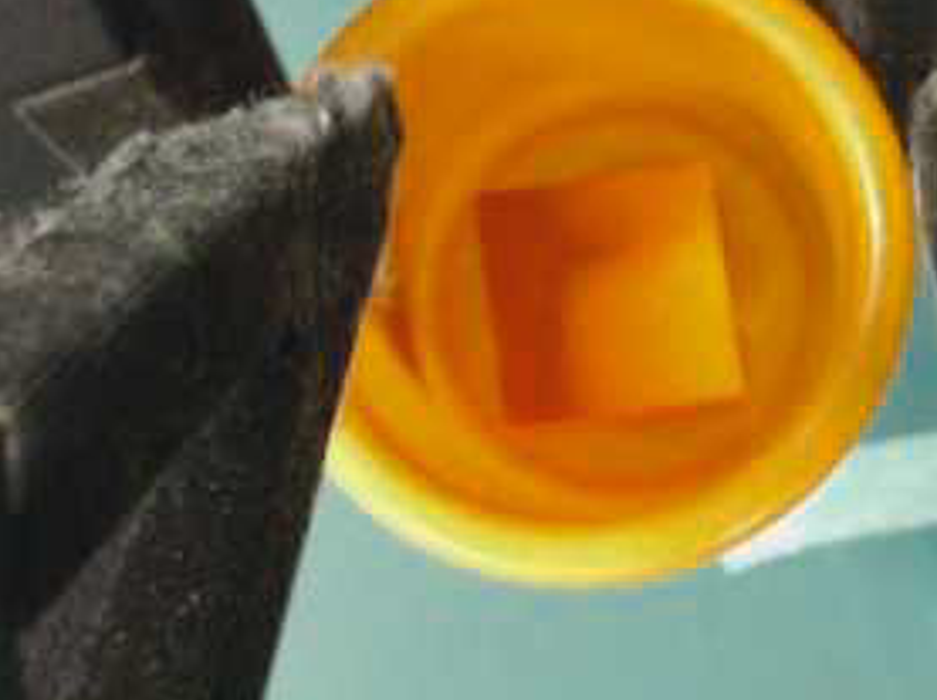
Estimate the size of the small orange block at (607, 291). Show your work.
Real span: about 2.2 cm
Edges: (590, 178), (626, 415)
Span in pixels = sqrt((626 - 590)^2 + (415 - 178)^2) = 240 px
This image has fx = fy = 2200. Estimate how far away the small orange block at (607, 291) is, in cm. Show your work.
Distance = focal length * real span / span in pixels = 2200 * 2.2 / 240 = 20.2 cm
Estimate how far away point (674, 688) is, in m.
0.30
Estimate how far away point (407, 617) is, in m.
0.30
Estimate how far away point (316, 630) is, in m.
0.30
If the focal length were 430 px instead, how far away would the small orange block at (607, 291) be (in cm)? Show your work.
Distance = focal length * real span / span in pixels = 430 * 2.2 / 240 = 3.9 cm
